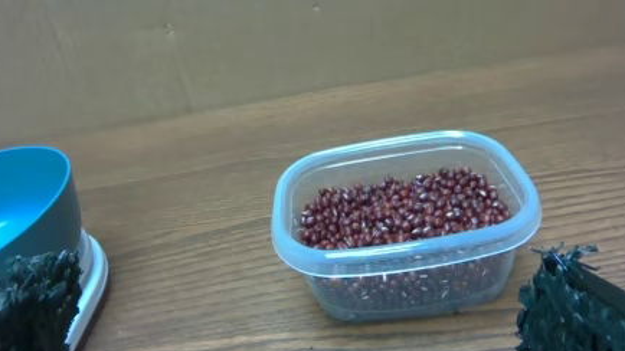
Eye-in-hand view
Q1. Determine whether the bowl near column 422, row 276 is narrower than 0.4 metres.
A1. yes

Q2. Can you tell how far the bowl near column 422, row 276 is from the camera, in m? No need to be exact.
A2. approx. 0.26 metres

